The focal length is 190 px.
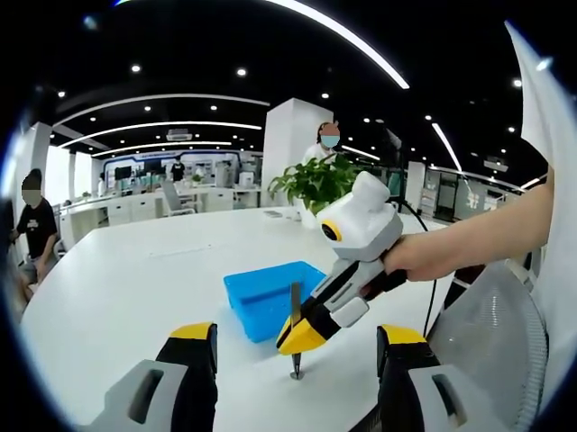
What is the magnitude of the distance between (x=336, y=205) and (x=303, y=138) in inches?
128.97

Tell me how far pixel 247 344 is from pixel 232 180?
11.343 ft

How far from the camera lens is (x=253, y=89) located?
2.625 meters

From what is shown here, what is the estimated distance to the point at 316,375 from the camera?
0.188 meters

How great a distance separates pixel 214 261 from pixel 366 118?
4.207 m

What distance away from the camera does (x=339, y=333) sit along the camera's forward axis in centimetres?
26.5

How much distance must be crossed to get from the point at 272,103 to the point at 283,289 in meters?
3.975

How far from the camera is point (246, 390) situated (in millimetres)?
158

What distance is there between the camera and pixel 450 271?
15.8cm

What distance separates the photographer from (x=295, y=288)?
181 mm

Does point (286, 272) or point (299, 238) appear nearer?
point (286, 272)

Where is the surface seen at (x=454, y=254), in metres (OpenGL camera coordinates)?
(0.163, -0.021, -0.148)

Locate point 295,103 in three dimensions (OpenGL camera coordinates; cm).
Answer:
(-5.3, 230.1, -274.6)

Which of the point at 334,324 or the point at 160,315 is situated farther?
the point at 160,315

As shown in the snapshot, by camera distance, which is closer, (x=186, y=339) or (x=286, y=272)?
(x=186, y=339)

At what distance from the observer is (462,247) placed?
0.469 feet

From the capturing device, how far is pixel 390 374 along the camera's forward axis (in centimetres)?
5.9
